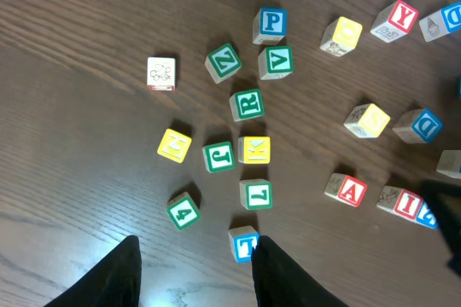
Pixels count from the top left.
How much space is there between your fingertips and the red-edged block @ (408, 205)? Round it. ~14 inches
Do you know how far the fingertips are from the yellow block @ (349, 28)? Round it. ~13 inches
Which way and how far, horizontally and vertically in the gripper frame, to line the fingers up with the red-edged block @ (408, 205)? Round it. 10 inches right, 5 inches down
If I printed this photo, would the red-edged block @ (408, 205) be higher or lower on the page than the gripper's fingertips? higher
